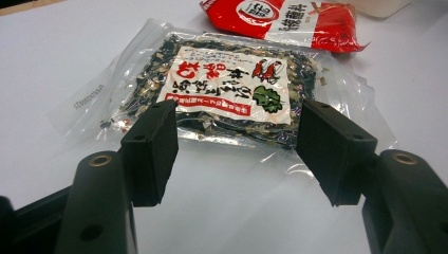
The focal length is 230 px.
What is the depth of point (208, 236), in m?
0.149
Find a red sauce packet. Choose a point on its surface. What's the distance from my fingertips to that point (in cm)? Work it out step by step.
Where the fingertips would meet: at (234, 117), depth: about 10.8 cm
Red sauce packet: at (313, 24), depth: about 30.2 cm
Forward = object depth - fingertip depth = 30.2 - 10.8 = 19.4 cm
Right of the fingertips: about 11.4 cm
Down from the fingertips: about -13.1 cm
Distance = sqrt(forward^2 + right^2 + down^2) = sqrt(19.4^2 + 11.4^2 + (-13.1)^2) = 26.0 cm
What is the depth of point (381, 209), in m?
0.065
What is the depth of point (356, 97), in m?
0.227
